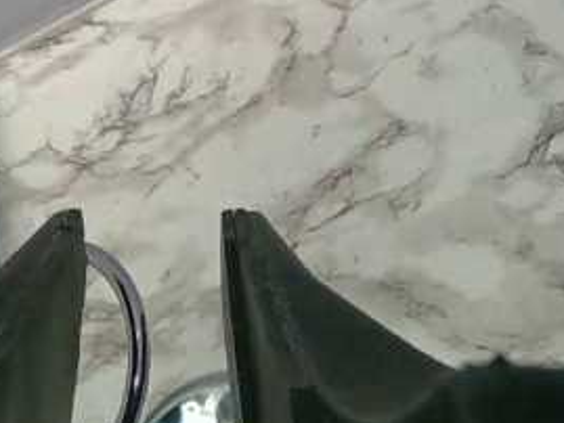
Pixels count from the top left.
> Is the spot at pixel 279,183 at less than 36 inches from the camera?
yes
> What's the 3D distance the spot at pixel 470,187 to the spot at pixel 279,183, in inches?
Estimated: 4.5 inches.
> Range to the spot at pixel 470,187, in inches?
I'd estimate 19.0 inches.
